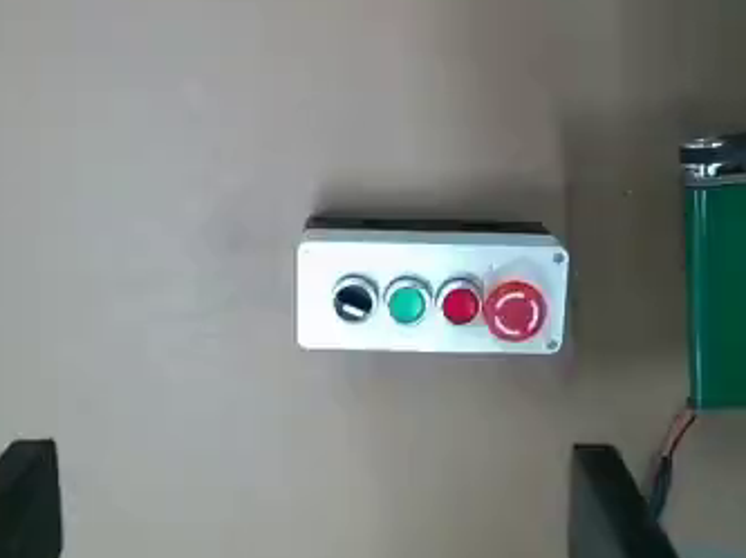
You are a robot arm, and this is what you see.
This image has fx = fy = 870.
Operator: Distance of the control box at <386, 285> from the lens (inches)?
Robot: 21.5 in
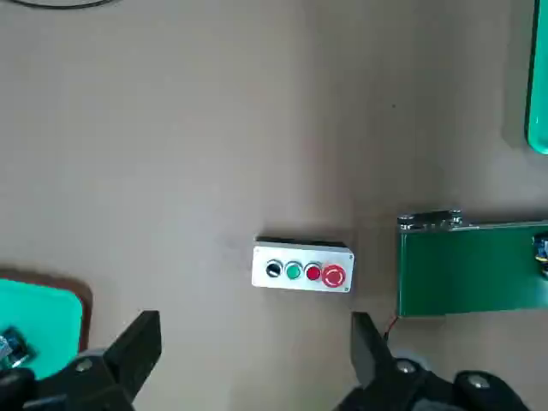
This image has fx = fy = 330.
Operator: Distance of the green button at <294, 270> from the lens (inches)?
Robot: 21.7 in
